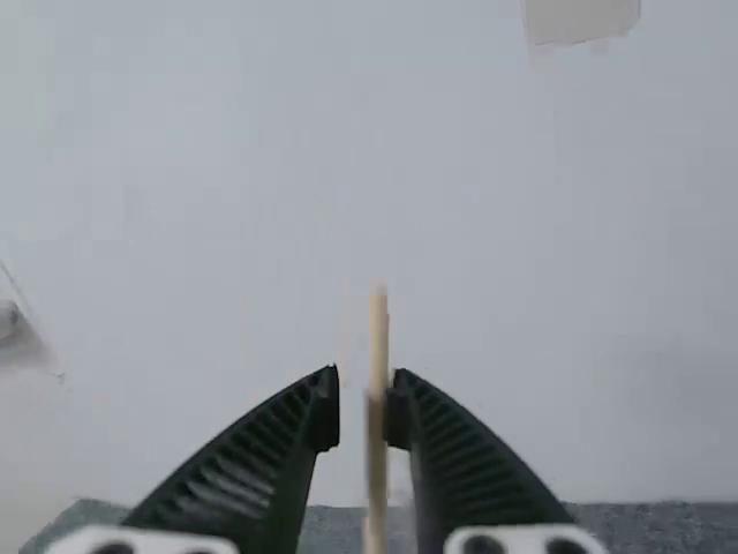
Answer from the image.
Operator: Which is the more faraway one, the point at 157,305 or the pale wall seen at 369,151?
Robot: The point at 157,305 sits farther back.
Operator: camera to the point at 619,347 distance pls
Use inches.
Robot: About 14.8 in from the camera.
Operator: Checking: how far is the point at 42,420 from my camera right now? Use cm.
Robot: Somewhere near 48.8 cm.
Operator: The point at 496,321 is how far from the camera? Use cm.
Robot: Depth: 38.3 cm.
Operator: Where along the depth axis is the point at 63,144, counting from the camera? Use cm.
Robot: Looks like 37.1 cm.
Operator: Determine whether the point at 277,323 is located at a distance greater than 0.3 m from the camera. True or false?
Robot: true
